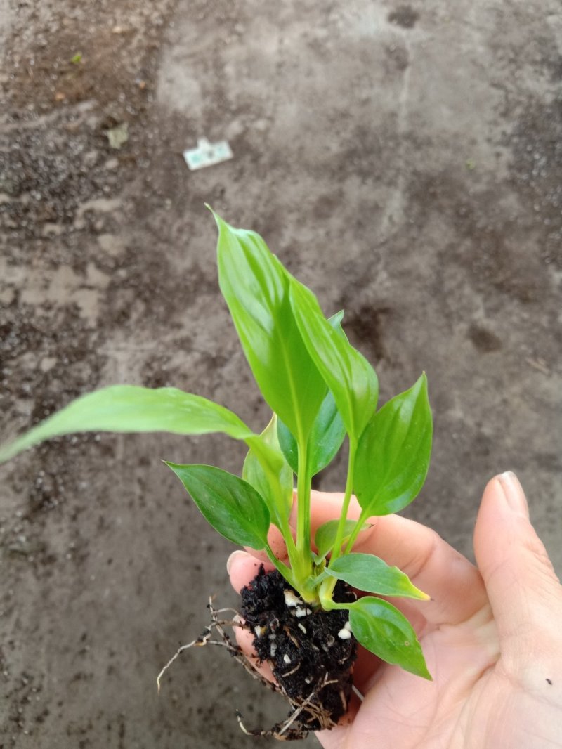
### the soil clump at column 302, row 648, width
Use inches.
Approx. 1.2 in.

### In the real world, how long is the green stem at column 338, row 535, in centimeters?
Approx. 5.2 cm.

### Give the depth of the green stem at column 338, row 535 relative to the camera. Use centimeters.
Approx. 24.9 cm.

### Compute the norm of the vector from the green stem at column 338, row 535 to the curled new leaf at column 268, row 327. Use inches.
Approx. 2.8 in.

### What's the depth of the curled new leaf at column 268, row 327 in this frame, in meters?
Approx. 0.217 m.

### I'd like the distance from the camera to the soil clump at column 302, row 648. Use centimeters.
Approx. 26.0 cm.

